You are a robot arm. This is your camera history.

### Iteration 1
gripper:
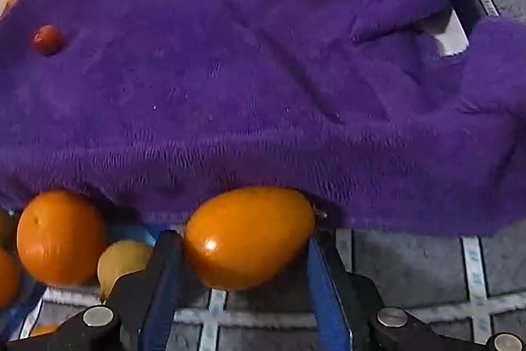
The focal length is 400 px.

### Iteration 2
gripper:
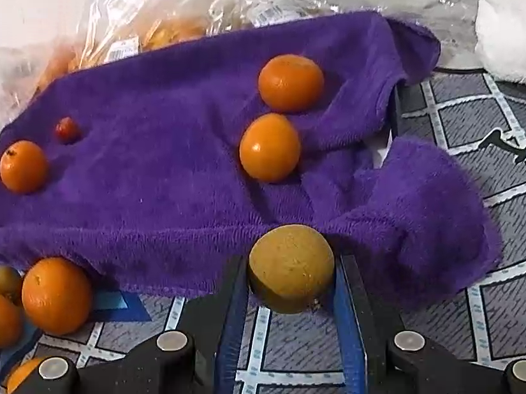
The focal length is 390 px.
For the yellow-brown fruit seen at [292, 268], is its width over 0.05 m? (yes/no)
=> No.
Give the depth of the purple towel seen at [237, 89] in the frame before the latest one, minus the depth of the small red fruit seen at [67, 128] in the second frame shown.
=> -0.120 m.
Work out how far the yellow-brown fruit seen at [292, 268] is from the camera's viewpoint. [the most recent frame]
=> 0.111 m.
